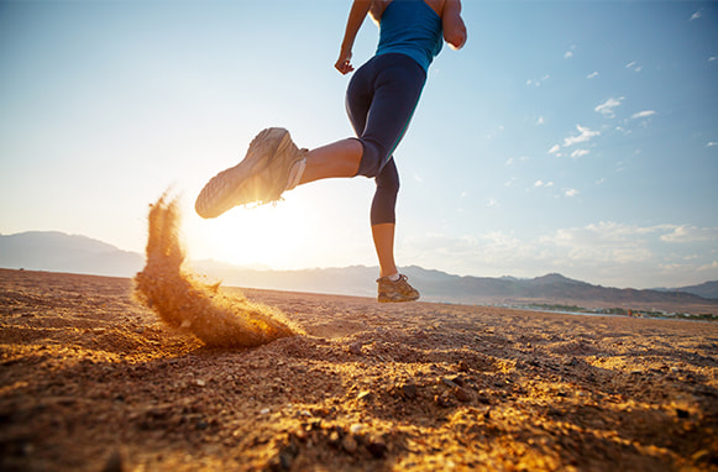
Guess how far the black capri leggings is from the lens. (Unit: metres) 1.31 m
